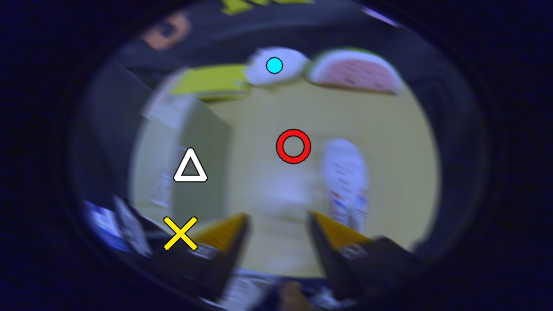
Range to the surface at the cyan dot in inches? 11.6 inches
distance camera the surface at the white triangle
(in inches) 7.7 inches
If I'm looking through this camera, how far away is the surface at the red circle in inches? 12.0 inches
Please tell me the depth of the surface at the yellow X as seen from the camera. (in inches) 10.5 inches
